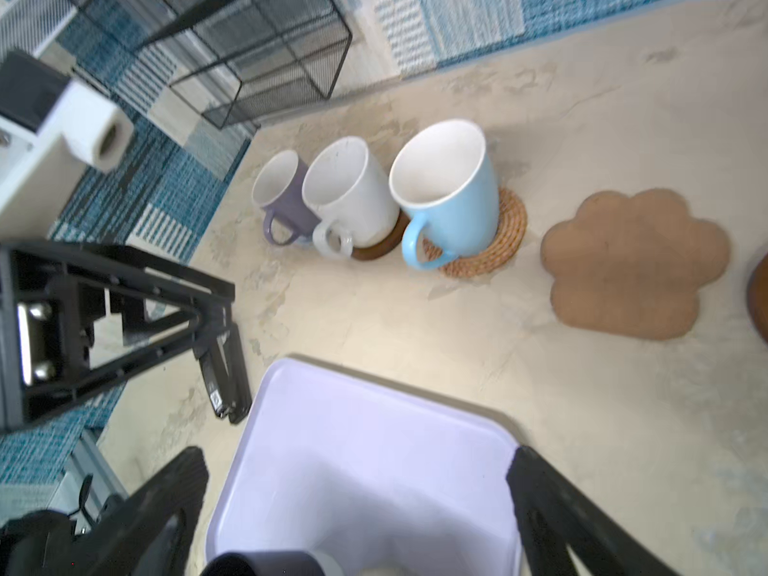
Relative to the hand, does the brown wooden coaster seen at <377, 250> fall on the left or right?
right
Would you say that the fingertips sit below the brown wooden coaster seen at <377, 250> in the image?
yes
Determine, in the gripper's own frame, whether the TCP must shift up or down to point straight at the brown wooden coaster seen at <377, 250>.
down
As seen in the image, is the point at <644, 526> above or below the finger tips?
below
